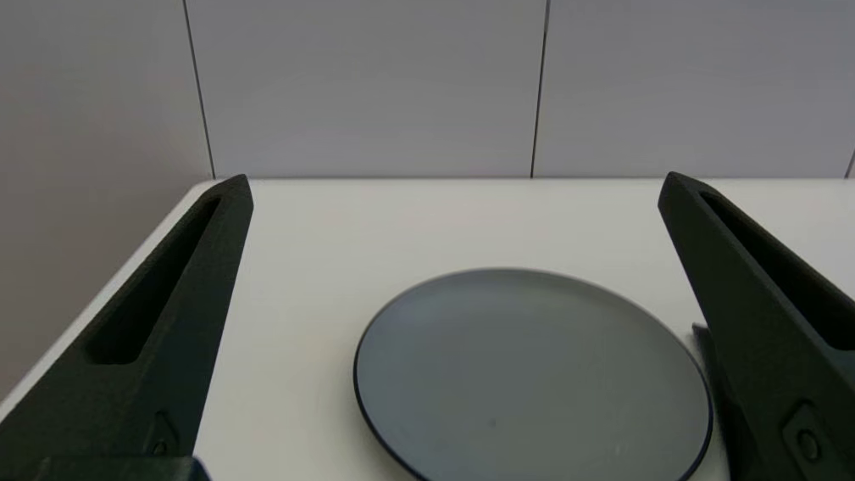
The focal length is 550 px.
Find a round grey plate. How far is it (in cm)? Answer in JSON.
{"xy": [533, 391], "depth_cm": 36.2}
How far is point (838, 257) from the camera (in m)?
0.523
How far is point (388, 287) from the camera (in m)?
0.479
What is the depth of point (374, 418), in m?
0.322
